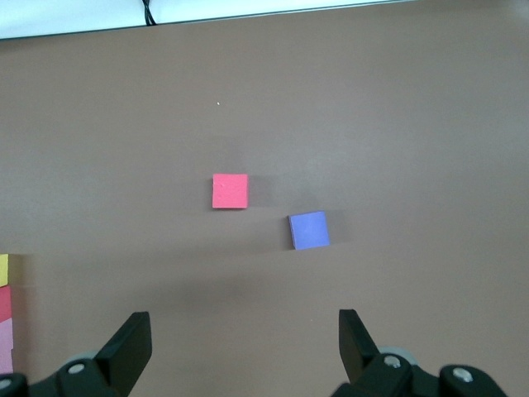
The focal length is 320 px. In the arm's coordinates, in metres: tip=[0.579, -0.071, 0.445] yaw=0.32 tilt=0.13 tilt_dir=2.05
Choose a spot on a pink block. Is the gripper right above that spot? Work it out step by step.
Pink block: pixel (230, 186)
Going straight down, the gripper lands at: (264, 234)
Gap right in the image ≈ -0.056 m
Gap up in the image ≈ 0.090 m
Image right, in the arm's axes = (cos(yaw), sin(yaw)) = (cos(0.32), sin(0.32)) = (0.949, 0.315)
Image up, in the arm's axes = (-sin(yaw), cos(yaw)) = (-0.315, 0.949)
Move = gap right × image right + gap up × image up = -0.056 × (0.949, 0.315) + 0.090 × (-0.315, 0.949) = (-0.081, 0.068) m
Goal = tip + move = (0.579, -0.071) + (-0.081, 0.068) = (0.498, -0.003) m
Distance to move = √((-0.081)² + 0.068²) = 0.106 m
Lined up (within 0.02 m)? 0.106 ≥ 0.02, so no
